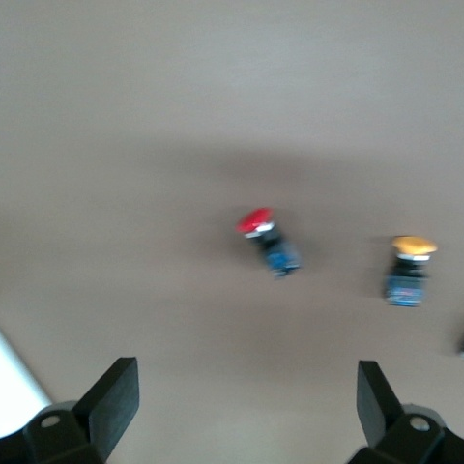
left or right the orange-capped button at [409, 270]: Right.
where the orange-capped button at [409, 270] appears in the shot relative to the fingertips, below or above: Above.
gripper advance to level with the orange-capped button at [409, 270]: 26.9 centimeters.
